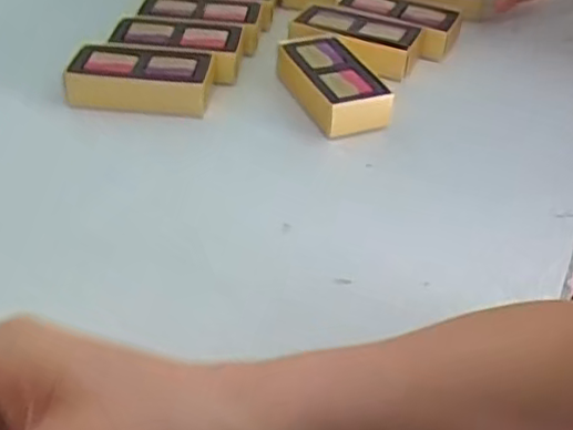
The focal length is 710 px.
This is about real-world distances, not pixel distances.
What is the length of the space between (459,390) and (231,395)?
102mm

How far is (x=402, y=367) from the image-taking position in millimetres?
272

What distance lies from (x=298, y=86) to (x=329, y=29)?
3.28 inches

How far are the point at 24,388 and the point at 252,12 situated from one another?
0.505 metres

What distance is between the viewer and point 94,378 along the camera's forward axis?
0.210m

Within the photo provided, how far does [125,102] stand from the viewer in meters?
0.564

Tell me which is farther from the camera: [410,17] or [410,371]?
[410,17]

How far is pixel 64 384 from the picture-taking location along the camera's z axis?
0.209 metres

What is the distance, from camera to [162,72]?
1.850 feet

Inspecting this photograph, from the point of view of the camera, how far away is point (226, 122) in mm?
570

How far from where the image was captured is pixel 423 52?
0.663 m

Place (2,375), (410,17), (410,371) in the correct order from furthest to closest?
1. (410,17)
2. (410,371)
3. (2,375)

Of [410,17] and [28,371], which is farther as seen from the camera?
[410,17]

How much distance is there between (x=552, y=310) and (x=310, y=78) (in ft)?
0.984

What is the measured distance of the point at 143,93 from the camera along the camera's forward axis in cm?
55.7

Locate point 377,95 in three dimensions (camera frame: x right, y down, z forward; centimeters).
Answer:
(7.0, -9.2, 55.5)

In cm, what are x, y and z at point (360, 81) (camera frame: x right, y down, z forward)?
(5.9, -10.6, 56.6)

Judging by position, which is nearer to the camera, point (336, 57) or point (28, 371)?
point (28, 371)

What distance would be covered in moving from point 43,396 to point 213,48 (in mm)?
435

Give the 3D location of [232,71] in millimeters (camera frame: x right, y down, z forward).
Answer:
(-46, -121, 601)

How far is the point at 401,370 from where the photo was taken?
0.887 ft

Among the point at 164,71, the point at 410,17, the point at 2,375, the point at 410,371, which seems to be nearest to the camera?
the point at 2,375

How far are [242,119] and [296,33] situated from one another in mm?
105
